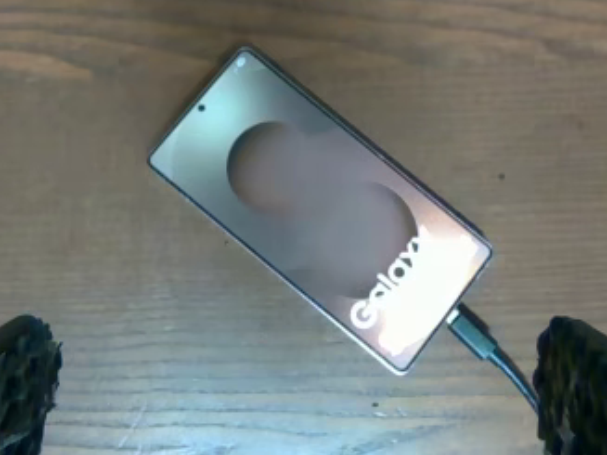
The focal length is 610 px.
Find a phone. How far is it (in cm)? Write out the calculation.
Pixel: (290, 179)
Edges: (191, 101), (449, 311)
Size in pixels = sqrt((449 - 191)**2 + (311 - 101)**2) = 333 px
Physical size ~ 16.1 cm
Depth = focal length * physical size / size in pixels = 610 * 16.1 / 333 = 29.5 cm
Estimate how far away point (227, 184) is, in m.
0.29
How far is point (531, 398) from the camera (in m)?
0.29
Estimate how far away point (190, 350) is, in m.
0.28
